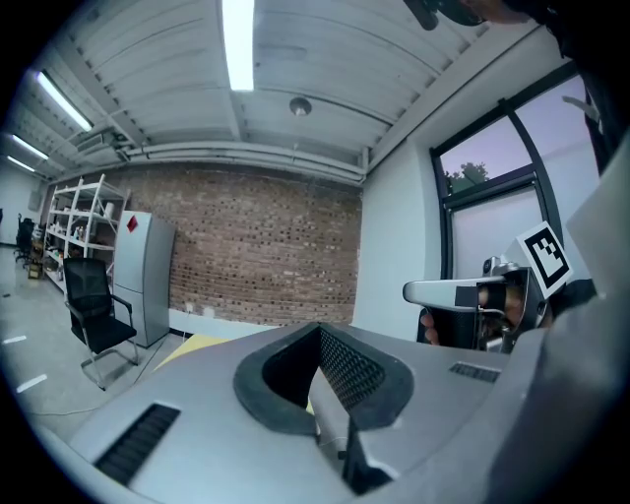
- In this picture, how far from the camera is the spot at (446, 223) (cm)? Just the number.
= 108.8
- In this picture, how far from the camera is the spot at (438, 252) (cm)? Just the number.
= 110.0
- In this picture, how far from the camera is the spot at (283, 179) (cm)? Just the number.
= 195.8
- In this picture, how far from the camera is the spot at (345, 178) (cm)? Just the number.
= 201.8
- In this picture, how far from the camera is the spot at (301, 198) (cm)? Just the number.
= 200.0
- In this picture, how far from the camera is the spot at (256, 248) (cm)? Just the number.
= 180.3
